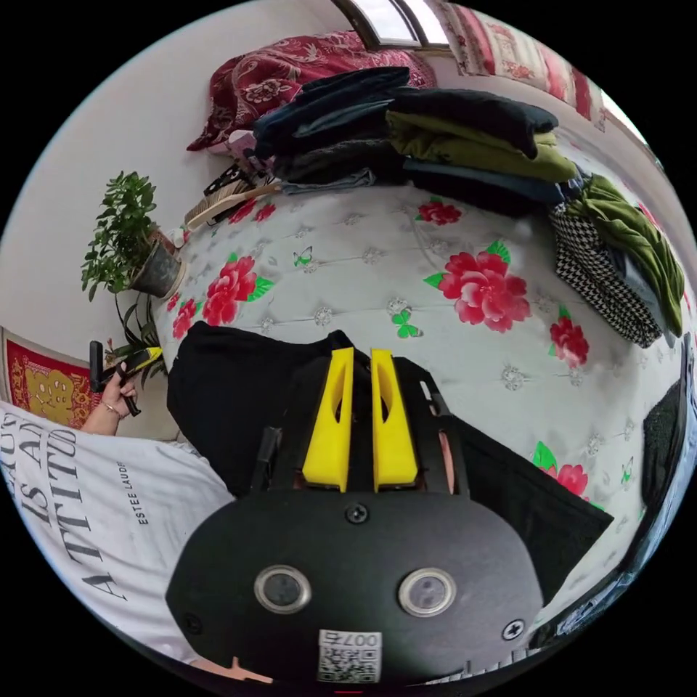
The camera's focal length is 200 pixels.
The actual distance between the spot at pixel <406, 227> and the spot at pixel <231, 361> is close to 0.40m.
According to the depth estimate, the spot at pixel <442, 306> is 0.27m from the camera.
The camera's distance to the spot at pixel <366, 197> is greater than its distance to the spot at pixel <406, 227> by 0.05m.
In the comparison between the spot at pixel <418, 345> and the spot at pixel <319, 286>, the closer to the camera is the spot at pixel <418, 345>.
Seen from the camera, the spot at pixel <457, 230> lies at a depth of 0.29m.
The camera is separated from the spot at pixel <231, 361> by 0.33m.
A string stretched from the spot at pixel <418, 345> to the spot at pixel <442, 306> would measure 0.07m.
